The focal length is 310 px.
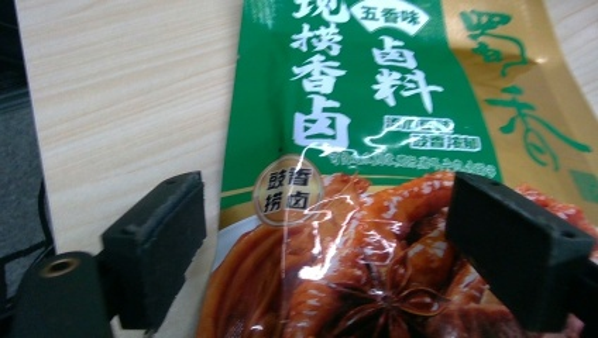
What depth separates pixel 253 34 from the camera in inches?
6.04

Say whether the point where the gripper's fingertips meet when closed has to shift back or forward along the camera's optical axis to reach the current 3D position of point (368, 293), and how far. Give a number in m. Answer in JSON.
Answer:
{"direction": "back", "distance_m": 0.035}

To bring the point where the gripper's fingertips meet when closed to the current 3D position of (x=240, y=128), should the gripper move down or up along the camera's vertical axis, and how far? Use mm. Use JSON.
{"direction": "up", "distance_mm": 25}

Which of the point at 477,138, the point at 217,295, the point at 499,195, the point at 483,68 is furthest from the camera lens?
the point at 483,68

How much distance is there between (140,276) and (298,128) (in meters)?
0.078

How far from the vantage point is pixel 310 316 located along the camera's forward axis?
0.076 metres

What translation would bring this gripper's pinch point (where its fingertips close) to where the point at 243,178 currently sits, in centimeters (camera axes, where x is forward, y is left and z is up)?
(0.5, 3.1, 0.4)

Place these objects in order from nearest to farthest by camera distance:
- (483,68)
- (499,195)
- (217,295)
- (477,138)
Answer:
(499,195), (217,295), (477,138), (483,68)

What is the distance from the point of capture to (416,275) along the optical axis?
0.269 ft

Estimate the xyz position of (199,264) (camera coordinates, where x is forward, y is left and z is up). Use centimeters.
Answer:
(9.9, 3.2, -3.1)

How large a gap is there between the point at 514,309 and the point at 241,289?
0.233 feet

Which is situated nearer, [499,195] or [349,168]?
[499,195]

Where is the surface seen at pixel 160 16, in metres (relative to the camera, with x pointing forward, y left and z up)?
(0.166, 0.076, 0.084)

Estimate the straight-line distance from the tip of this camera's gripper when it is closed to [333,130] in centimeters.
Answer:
2.5

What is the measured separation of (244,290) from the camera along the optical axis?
3.70 inches

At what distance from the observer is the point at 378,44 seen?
14.7 cm

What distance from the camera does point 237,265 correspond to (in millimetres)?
100

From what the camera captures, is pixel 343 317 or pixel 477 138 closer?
pixel 343 317

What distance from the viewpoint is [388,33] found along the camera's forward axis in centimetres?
15.0

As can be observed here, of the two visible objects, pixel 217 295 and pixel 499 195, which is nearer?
pixel 499 195

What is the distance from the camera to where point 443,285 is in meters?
0.081

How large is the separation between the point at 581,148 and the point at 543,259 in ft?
0.341

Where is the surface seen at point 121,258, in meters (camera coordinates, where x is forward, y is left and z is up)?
(0.062, 0.036, -0.018)

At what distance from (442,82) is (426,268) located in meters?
0.091

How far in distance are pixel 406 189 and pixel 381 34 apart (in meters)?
0.090

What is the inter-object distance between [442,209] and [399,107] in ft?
0.170

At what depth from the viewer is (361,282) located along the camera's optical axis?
0.080 meters
